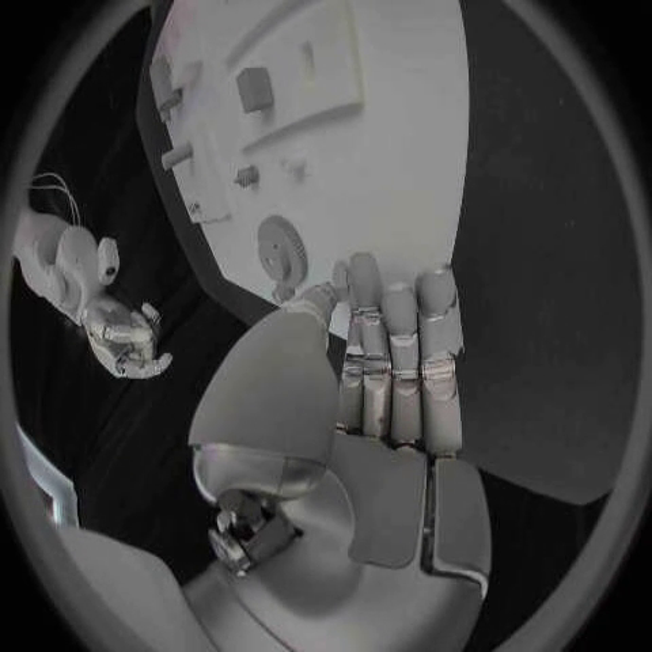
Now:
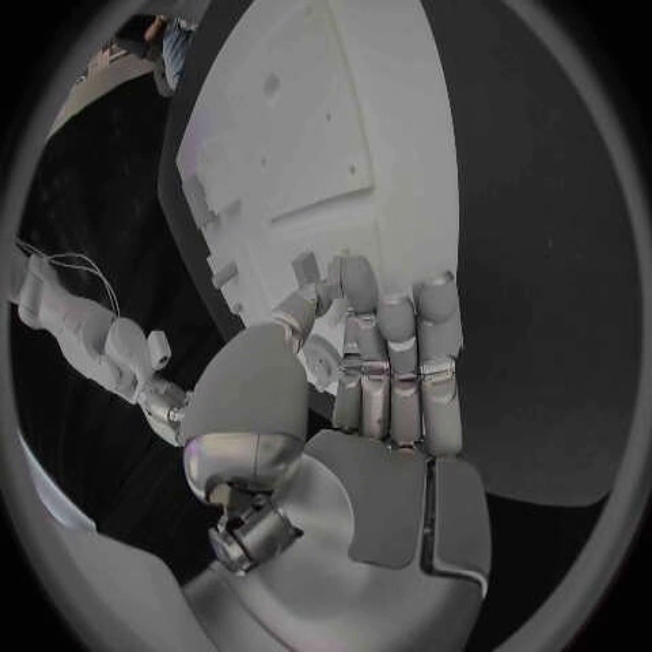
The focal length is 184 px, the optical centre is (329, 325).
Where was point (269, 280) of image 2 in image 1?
[225, 154]
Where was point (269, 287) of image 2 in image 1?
[225, 164]
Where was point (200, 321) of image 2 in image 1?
[176, 264]
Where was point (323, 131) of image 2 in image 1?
out of view
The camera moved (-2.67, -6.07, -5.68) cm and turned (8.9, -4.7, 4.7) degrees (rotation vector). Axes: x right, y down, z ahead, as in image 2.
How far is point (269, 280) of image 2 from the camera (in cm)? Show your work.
In image 1: (225, 154)
Lens distortion: too large to triangulate
Depth ≈ 22.1 cm
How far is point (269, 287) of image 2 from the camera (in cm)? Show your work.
In image 1: (225, 164)
Lens distortion: too large to triangulate
Depth ≈ 22.8 cm
